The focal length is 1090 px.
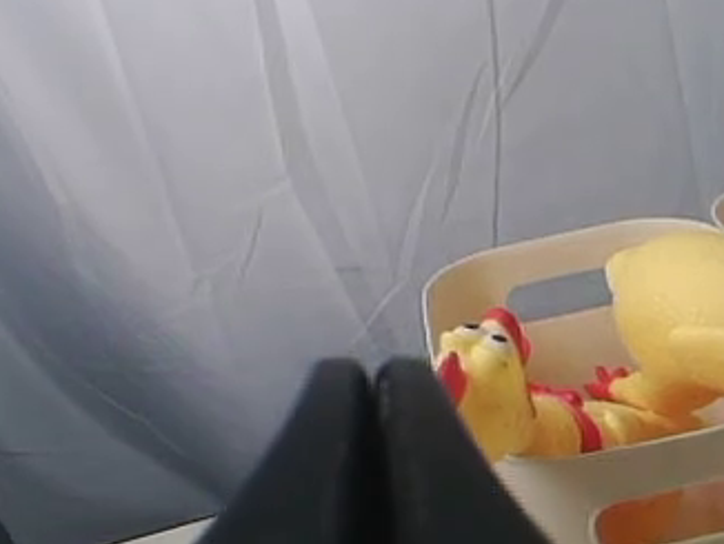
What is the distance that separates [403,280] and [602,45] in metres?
0.244

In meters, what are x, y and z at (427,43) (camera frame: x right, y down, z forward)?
(0.050, -0.173, 0.814)

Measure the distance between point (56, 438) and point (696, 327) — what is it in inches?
26.60

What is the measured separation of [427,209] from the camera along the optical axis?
2.839ft

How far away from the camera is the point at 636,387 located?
57.2 centimetres

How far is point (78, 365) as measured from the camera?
0.948m

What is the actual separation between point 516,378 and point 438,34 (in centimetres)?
46.5

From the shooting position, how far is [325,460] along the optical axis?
95 millimetres

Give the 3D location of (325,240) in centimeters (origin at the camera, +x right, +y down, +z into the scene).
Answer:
(-2.9, -2.5, 87.2)

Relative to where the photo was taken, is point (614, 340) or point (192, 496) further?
point (192, 496)

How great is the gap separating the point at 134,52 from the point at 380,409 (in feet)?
2.449

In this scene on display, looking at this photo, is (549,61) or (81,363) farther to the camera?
(81,363)

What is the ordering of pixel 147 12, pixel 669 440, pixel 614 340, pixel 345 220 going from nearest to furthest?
pixel 669 440 < pixel 614 340 < pixel 147 12 < pixel 345 220

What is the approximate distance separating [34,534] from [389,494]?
102.9 centimetres

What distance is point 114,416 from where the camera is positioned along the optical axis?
98.4 cm

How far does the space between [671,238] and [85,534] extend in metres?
0.707

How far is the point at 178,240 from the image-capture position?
0.874 meters

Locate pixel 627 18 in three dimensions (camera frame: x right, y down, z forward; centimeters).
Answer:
(20.3, -19.3, 81.9)

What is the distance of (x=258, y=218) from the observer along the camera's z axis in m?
0.864

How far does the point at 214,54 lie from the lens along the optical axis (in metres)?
0.810

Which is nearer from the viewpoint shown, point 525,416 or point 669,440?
point 525,416

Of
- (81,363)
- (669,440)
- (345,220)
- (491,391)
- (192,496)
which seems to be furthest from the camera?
(192,496)

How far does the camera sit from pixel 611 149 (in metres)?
0.858
